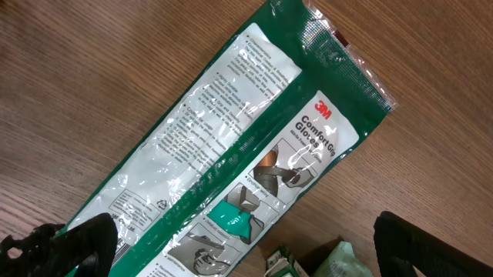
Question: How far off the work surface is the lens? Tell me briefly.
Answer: The camera is at 8.0in.

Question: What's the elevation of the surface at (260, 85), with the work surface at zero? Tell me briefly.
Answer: Its height is 0.6in.

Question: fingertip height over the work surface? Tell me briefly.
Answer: I'd estimate 4.7in.

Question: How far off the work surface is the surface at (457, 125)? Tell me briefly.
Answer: Its height is 0.0in.

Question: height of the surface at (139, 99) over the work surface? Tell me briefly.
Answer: Its height is 0.0in.

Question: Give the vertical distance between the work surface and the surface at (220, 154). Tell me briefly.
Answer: It's 0.7in up.

